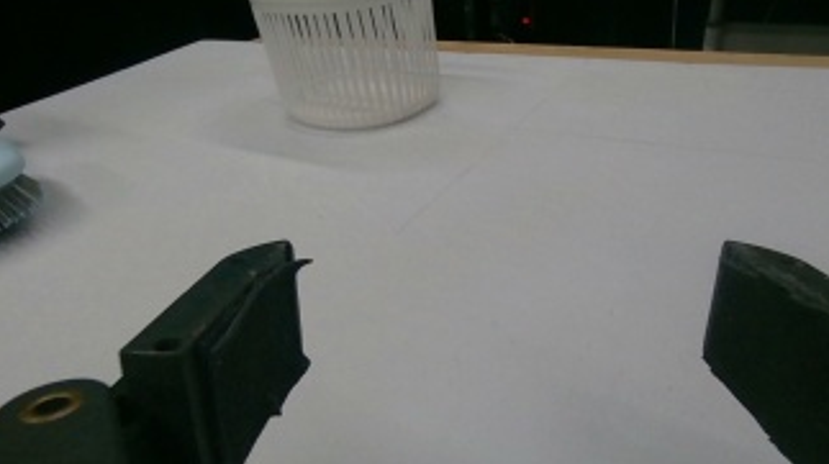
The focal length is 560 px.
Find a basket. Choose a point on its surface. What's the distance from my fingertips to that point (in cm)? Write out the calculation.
Where the fingertips would meet: at (501, 301), depth ≈ 11.2 cm
Basket: at (345, 14), depth ≈ 34.4 cm
Forward = object depth − fingertip depth = 34.4 − 11.2 = 23.2 cm
Right of the fingertips ≈ -7.8 cm
Down from the fingertips ≈ -16.1 cm
Straight-line distance = √(forward² + right² + down²) = √(23.2² + (-7.8)² + (-16.1)²) = 29.3 cm
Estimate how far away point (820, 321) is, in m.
0.07
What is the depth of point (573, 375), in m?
0.19
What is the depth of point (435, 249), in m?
0.26
